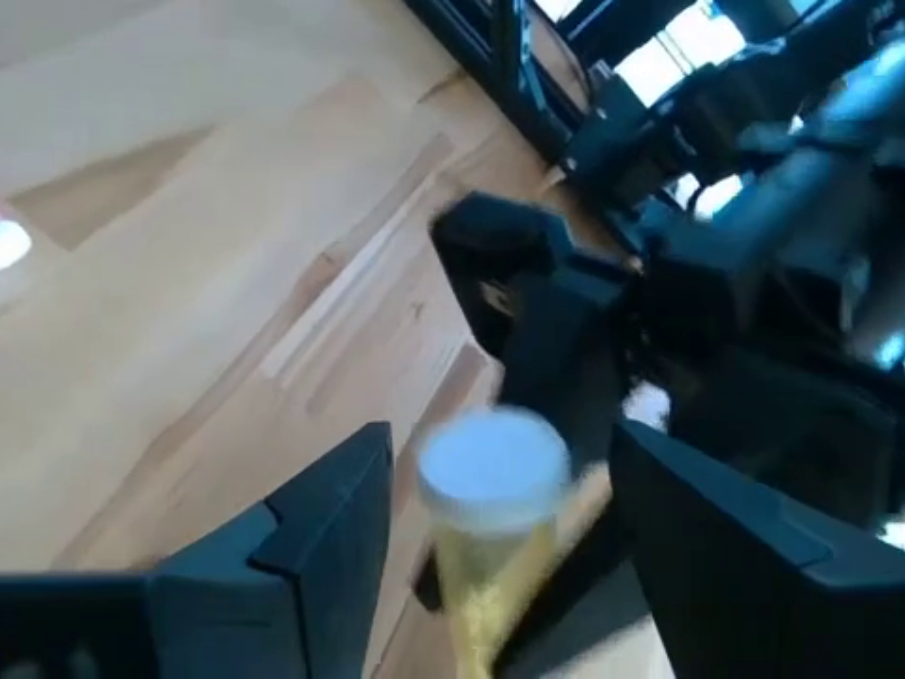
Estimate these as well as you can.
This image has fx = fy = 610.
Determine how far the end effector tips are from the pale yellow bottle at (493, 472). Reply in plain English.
Straight-line range from the fingertips to the pale yellow bottle at (493, 472): 0.007 m.
